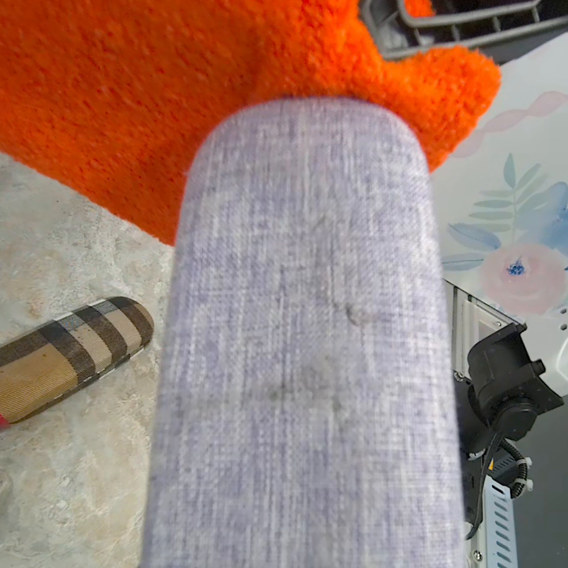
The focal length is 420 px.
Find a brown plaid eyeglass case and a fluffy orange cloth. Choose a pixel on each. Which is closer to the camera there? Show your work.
Brown plaid eyeglass case: pixel (47, 364), depth ≈ 33.1 cm
Fluffy orange cloth: pixel (97, 56), depth ≈ 10.5 cm
Compare the depths: 10.5 < 33.1
Closer: fluffy orange cloth
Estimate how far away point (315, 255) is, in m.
0.083
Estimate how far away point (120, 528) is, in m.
0.316
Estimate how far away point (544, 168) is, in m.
0.595
